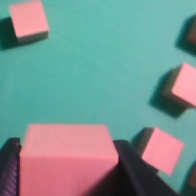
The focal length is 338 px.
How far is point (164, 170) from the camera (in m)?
0.30
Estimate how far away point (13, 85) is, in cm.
32.3
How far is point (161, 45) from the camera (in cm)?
34.0
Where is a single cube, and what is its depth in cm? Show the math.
Location: (27, 21)
Edge pixels: (24, 2), (34, 41)
Apparent size = √((34 − 24)² + (41 − 2)²) = 40 px
Real size ≈ 3.8 cm
Depth = focal length × real size / apparent size = 338 × 3.8 / 40 = 32.1 cm
